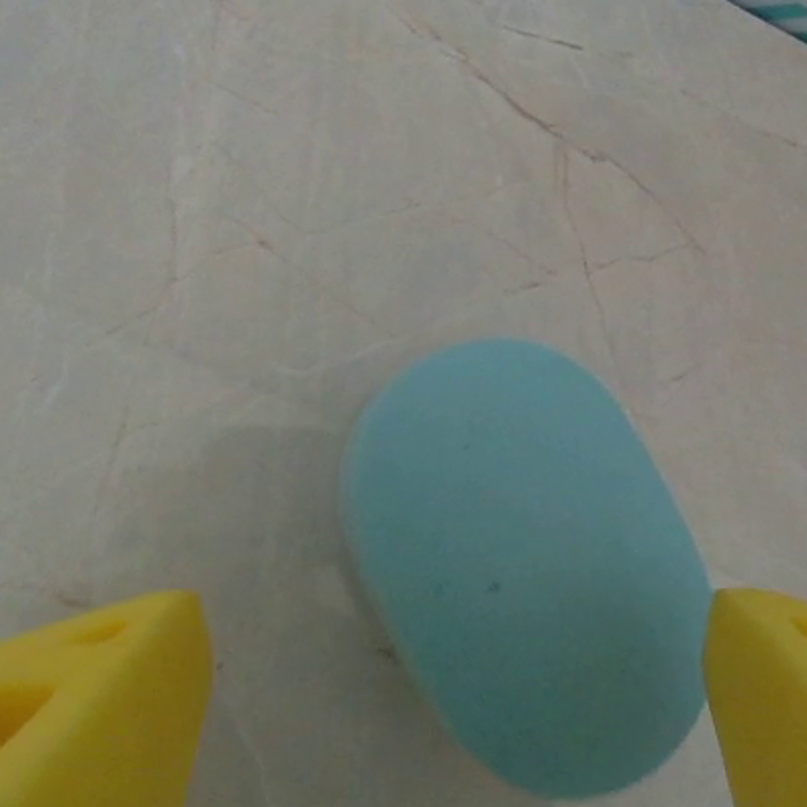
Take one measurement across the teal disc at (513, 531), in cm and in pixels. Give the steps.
True span ≈ 5.9 cm
Edges: (427, 358), (637, 779)
Span in pixels = √((637 − 427)² + (779 − 358)²) = 470 px
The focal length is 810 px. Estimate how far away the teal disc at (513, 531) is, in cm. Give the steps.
Depth = focal length × true span / span in pixels = 810 × 5.9 / 470 = 10.2 cm
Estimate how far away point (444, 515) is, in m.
0.101
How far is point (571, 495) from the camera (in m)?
0.105
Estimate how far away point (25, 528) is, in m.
0.108
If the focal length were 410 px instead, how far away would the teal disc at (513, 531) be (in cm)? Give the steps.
Depth = focal length × true span / span in pixels = 410 × 5.9 / 470 = 5.1 cm
